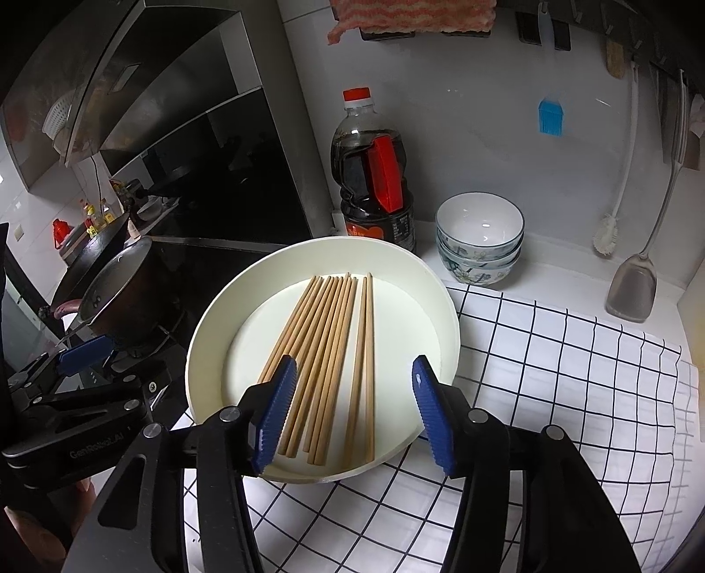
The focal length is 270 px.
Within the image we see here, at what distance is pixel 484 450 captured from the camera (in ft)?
0.200

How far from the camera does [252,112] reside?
0.294 metres

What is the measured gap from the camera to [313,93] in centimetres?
32.5

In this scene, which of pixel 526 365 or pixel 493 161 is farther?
pixel 493 161

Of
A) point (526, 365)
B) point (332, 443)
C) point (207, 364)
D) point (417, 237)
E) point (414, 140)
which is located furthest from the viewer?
point (417, 237)

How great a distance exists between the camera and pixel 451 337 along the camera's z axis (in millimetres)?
234

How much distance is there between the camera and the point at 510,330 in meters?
0.286

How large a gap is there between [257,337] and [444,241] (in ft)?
0.868

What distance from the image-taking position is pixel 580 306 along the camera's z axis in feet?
0.969

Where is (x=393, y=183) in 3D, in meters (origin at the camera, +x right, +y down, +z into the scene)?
(0.046, -0.137, 0.295)

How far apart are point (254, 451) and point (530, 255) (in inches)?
17.43

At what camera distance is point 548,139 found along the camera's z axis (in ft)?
0.770

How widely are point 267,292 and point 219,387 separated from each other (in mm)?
149

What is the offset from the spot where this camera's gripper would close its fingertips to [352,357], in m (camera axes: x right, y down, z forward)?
(-0.003, 0.025, 0.163)

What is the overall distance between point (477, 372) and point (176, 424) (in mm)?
374

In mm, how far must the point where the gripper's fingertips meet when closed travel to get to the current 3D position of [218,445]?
79

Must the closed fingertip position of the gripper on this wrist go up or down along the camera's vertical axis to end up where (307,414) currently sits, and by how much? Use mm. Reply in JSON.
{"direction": "down", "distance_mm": 78}

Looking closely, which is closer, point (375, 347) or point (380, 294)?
point (375, 347)

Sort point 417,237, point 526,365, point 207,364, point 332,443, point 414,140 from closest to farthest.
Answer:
point 332,443 < point 526,365 < point 207,364 < point 414,140 < point 417,237

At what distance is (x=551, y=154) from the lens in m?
0.246

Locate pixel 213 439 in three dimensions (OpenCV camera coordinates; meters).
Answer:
(-0.040, 0.040, 0.062)

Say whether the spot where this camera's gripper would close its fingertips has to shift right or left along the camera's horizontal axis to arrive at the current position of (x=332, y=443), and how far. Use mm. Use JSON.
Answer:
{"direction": "left", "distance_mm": 22}

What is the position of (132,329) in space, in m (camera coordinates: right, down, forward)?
(-0.330, 0.043, 0.302)

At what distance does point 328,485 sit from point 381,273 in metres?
0.259

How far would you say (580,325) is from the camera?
252mm

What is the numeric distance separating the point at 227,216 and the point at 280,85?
0.298 meters
